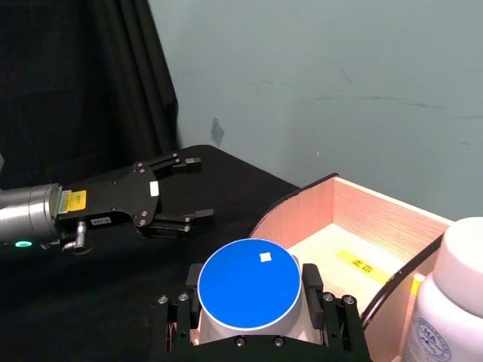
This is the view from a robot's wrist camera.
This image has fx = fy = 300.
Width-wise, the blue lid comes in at 4.6 cm.
